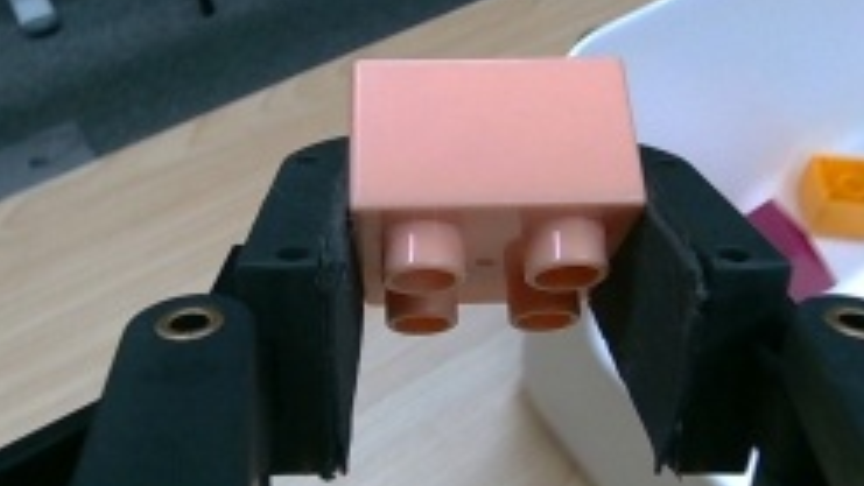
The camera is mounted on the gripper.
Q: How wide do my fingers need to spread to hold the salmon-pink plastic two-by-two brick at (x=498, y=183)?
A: 3.4 cm
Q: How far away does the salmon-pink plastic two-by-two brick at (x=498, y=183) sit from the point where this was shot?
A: 8.9 cm
